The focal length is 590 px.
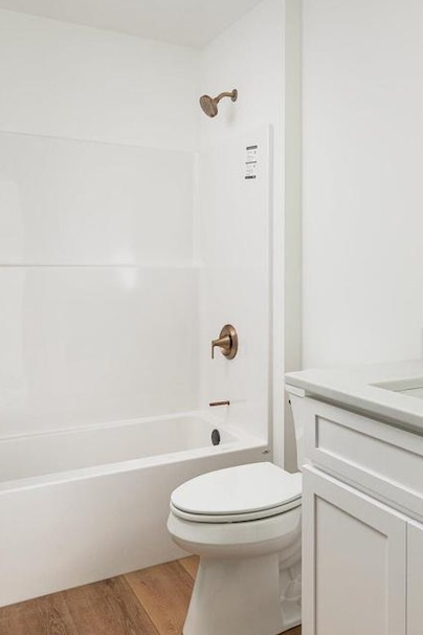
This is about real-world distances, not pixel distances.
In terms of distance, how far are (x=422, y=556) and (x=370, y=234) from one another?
1.27m

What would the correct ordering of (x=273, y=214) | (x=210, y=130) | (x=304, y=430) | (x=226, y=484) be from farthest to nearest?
(x=210, y=130) > (x=273, y=214) > (x=226, y=484) > (x=304, y=430)

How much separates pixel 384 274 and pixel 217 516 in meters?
1.02

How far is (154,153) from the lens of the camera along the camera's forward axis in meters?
3.24

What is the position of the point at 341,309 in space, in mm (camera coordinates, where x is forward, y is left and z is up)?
(2412, -536, 34)

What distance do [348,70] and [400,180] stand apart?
1.88 feet

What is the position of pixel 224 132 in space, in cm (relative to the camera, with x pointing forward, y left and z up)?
(310, -7, 99)

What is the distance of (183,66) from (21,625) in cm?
276

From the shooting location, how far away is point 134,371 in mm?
3255

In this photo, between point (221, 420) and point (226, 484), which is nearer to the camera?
point (226, 484)

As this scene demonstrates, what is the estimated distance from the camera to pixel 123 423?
3190 mm

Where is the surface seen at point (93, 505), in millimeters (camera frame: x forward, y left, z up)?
(2500, 468, -747)

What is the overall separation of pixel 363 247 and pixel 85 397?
5.44 ft

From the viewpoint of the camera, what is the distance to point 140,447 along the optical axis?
3.21 meters

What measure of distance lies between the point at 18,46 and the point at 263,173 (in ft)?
4.48

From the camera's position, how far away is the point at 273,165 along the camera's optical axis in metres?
2.67

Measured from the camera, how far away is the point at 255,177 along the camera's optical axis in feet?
9.13

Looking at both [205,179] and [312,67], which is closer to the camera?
[312,67]

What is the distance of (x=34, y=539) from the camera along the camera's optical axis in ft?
7.89

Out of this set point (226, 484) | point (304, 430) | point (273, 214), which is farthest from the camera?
point (273, 214)

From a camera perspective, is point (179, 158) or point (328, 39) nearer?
point (328, 39)

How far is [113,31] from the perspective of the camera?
307 cm

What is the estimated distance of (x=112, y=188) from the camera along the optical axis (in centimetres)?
316
